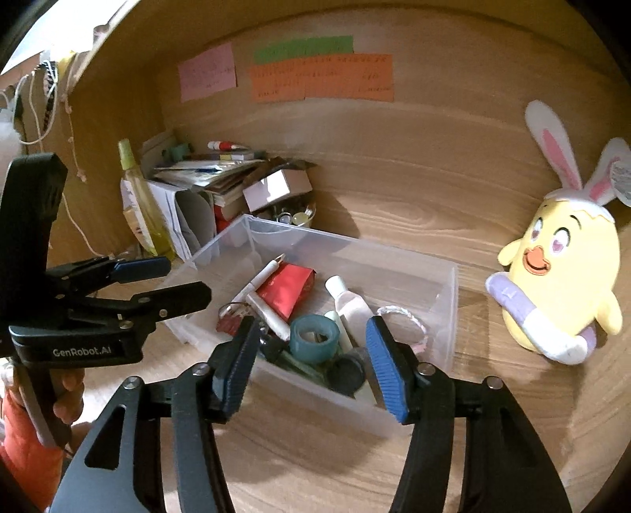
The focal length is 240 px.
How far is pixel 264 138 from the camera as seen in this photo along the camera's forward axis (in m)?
0.344

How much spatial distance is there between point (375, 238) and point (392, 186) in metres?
0.089

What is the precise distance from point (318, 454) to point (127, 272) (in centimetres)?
21.8

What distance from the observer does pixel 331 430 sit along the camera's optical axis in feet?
0.556

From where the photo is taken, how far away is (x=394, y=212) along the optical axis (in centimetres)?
32.6

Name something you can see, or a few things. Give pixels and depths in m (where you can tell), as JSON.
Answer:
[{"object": "white pen", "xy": [262, 278], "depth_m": 0.273}, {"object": "bracelet", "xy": [406, 316]}, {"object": "small clear bottle", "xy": [351, 304]}, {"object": "teal tape roll", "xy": [316, 336], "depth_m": 0.196}, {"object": "yellow-green spray bottle", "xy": [138, 197], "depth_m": 0.286}, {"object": "red packet", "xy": [288, 292], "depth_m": 0.265}]

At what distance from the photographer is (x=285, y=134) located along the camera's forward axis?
326 millimetres

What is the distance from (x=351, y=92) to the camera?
24.9cm

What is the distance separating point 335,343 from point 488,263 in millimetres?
276

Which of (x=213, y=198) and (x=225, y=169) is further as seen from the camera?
(x=213, y=198)

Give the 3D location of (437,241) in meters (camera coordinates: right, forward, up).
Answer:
(0.183, 0.319, 0.030)

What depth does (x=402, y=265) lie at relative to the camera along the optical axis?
0.777 ft

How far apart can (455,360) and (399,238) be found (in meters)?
0.196

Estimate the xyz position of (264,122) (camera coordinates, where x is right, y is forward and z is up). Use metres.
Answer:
(-0.071, 0.326, 0.214)

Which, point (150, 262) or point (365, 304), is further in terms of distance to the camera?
point (365, 304)

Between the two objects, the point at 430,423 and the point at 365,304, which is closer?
the point at 430,423

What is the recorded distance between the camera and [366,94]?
243mm

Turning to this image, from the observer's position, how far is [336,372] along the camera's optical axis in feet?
0.434
